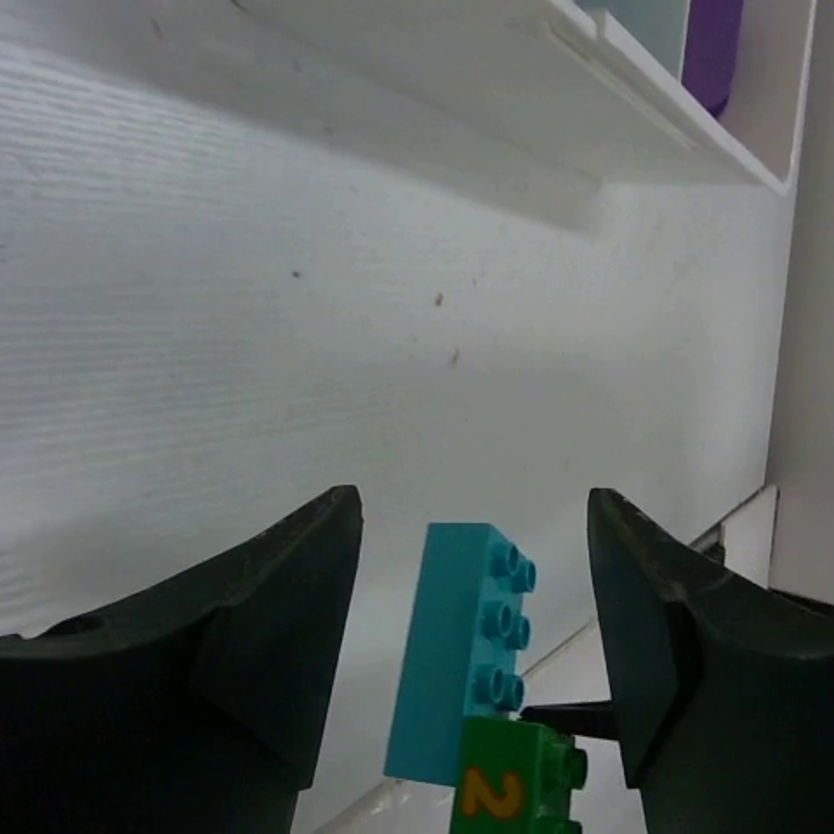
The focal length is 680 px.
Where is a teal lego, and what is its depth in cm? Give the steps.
Pixel: (468, 626)
Endpoints: (444, 784), (490, 526)
Size in pixels = sqrt((490 - 444)^2 + (784 - 526)^2) = 262 px
Physical size: about 6.2 cm
Distance from the camera = focal length * physical size / size in pixels = 680 * 6.2 / 262 = 16.1 cm
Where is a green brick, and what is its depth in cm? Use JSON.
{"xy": [518, 774], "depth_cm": 15.1}
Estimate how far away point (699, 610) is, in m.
0.080
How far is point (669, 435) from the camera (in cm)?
50.8
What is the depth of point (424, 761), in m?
0.158
